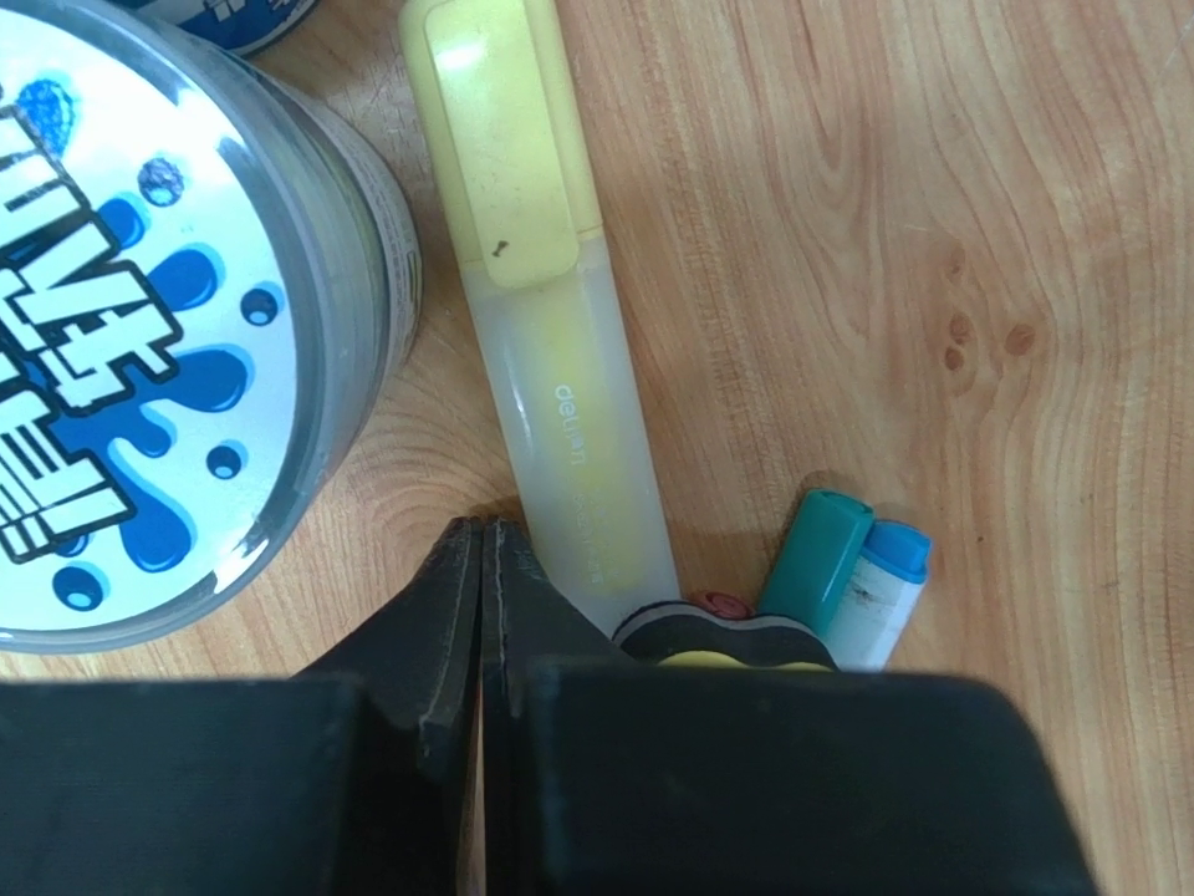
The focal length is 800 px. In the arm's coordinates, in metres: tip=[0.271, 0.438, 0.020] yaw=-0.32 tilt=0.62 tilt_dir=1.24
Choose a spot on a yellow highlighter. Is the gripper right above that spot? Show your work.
Yellow highlighter: at (483, 45)
Going straight down, the gripper lands at: (477, 531)
Gap right in the image ≈ 0.002 m
Gap up in the image ≈ 0.080 m
Image right, in the arm's axes = (cos(yaw), sin(yaw)) = (cos(-0.32), sin(-0.32)) = (0.949, -0.315)
Image up, in the arm's axes = (-sin(yaw), cos(yaw)) = (0.315, 0.949)
Move = gap right * image right + gap up * image up = 0.002 * (0.949, -0.315) + 0.080 * (0.315, 0.949) = (0.027, 0.075) m
Target = tip + move = (0.271, 0.438) + (0.027, 0.075) = (0.298, 0.513) m
Distance to move = sqrt(0.027^2 + 0.075^2) = 0.080 m
Lined up (within 0.02 m)? 0.080 >= 0.02, so no
